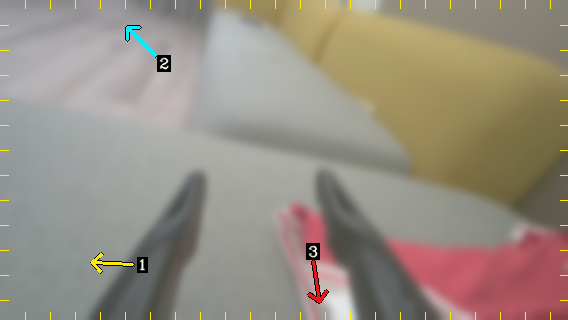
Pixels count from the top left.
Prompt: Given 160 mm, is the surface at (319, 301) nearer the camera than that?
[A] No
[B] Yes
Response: [A] No

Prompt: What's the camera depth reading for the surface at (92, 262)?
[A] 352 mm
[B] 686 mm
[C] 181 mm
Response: [C] 181 mm

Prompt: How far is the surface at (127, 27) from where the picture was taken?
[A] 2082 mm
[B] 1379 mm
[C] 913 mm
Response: [A] 2082 mm

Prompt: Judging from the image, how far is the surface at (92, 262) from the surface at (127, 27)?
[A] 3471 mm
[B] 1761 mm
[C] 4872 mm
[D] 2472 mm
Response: [D] 2472 mm

